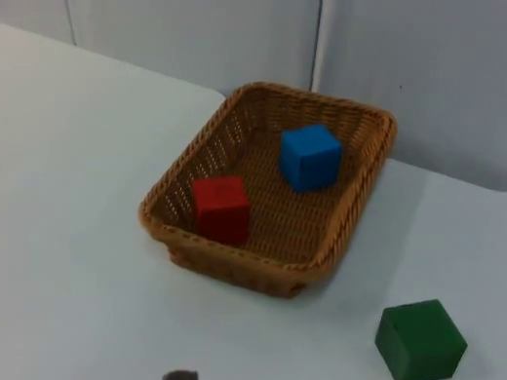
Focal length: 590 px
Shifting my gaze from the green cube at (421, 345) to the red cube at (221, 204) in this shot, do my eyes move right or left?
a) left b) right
a
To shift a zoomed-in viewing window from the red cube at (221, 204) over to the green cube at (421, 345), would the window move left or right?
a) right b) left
a
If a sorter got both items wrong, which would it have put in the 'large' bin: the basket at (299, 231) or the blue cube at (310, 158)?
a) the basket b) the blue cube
b
